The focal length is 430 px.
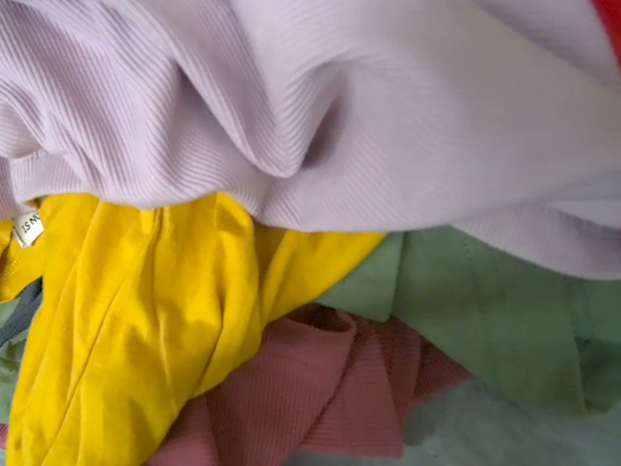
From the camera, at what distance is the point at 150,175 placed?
110 millimetres

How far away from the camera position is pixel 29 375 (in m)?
0.127

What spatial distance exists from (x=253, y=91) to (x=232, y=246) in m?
0.042

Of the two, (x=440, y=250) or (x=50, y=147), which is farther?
(x=440, y=250)

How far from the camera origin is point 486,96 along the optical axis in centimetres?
9.7

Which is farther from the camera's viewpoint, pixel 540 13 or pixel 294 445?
pixel 294 445

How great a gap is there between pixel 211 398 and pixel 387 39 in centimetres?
11.3

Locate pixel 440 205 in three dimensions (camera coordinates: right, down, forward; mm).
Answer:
(27, -5, 107)

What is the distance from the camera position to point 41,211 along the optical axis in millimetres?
168

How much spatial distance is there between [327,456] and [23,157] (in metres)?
0.156

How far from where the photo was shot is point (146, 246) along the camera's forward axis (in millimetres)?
131

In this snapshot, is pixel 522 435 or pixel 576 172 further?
pixel 522 435

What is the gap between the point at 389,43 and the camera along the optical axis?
3.65 inches

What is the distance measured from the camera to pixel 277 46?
0.101 m

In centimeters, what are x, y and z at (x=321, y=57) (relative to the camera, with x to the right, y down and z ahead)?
(0.1, -3.3, 9.5)

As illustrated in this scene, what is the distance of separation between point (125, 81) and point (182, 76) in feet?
0.062

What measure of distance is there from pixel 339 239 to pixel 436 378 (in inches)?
2.59

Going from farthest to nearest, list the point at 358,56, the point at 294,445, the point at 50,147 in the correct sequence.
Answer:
the point at 294,445 → the point at 50,147 → the point at 358,56

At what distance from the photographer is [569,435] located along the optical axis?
16.2cm

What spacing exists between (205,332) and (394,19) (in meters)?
0.090

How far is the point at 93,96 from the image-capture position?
11.6cm

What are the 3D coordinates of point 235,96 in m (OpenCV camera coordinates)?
(-0.021, -0.034, 0.116)

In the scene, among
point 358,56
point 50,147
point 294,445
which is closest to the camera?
point 358,56
